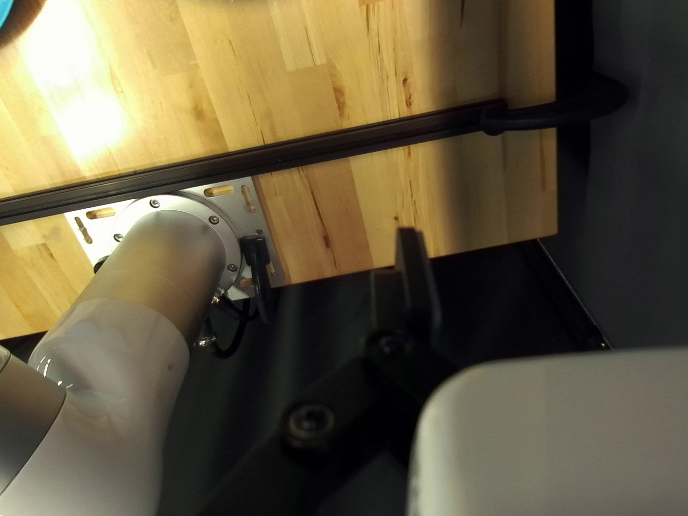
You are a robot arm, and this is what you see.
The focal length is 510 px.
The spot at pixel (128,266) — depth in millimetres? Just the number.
391
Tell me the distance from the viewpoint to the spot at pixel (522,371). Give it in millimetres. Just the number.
76
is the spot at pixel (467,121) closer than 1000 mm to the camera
yes
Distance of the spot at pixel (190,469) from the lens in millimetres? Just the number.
565
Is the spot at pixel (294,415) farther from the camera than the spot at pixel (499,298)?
no
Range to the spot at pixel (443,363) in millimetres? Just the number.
97
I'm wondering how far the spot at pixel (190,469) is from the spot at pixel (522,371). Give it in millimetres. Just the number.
569
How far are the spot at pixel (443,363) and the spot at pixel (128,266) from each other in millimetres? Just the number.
347
